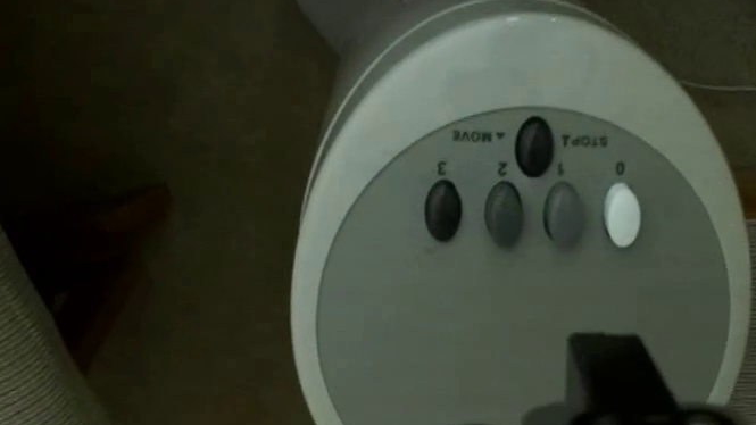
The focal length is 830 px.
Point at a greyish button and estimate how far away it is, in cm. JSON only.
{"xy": [503, 205], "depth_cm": 24.8}
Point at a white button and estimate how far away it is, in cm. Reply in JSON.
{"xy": [623, 210], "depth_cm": 24.8}
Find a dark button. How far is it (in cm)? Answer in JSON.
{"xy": [532, 139], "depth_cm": 24.4}
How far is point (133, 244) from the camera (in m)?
1.00
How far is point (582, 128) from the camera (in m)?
0.24
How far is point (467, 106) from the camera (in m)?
0.24
